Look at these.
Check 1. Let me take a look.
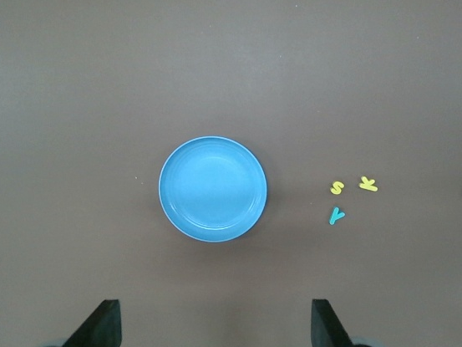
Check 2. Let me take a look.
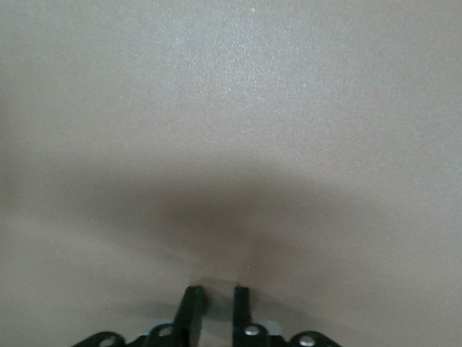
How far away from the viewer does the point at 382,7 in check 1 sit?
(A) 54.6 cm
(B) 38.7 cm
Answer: (A)
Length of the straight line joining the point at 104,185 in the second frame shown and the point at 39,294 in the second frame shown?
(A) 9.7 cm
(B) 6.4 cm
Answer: (B)
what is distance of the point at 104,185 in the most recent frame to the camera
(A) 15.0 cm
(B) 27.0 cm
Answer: (A)
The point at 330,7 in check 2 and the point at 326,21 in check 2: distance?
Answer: 0.6 cm.
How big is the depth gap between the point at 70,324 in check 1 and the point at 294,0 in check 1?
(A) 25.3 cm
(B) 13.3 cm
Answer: (B)
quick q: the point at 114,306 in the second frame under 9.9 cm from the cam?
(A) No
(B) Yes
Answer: (A)
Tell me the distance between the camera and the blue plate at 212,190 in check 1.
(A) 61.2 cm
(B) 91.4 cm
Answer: (A)
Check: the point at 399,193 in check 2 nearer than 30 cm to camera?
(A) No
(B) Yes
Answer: (B)
